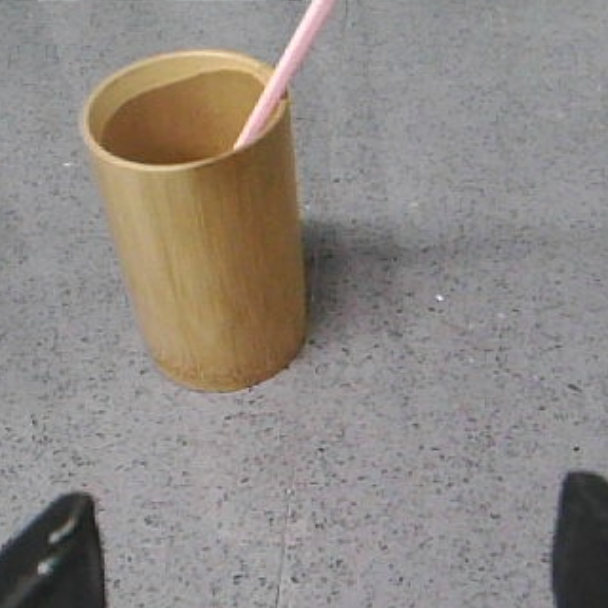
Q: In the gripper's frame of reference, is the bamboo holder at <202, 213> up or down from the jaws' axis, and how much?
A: down by 22 mm
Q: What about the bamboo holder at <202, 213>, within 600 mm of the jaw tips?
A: yep
